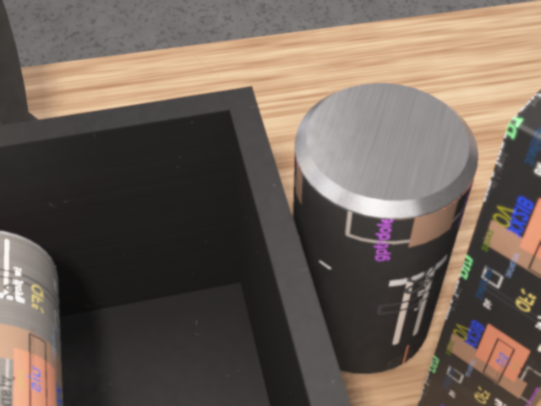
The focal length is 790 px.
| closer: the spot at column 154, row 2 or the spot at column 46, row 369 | spot at column 46, row 369 |
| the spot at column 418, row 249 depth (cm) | 28.4 |
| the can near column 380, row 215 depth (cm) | 26.7 |
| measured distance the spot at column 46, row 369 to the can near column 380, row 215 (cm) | 11.9 |
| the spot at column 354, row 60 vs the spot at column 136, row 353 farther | spot at column 354, row 60 |
